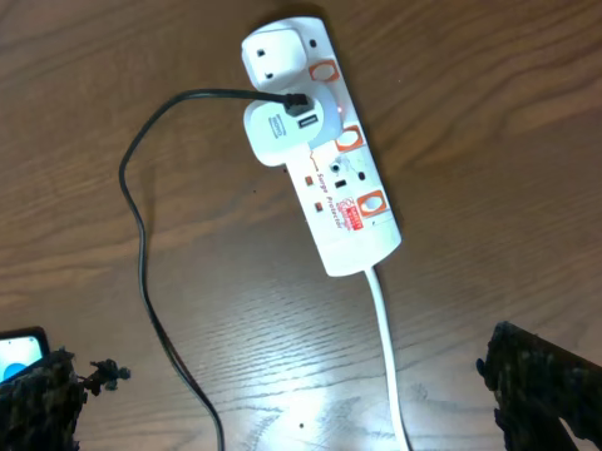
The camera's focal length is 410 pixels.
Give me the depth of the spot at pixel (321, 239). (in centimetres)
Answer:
Roughly 33.2 centimetres
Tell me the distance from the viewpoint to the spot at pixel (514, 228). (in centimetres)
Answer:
Roughly 34.2 centimetres
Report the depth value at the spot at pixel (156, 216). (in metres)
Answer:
Roughly 0.371 metres
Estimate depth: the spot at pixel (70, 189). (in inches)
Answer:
Roughly 14.8 inches
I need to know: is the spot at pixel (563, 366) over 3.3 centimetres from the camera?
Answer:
Yes
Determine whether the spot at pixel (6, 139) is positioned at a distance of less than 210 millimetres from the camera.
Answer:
No
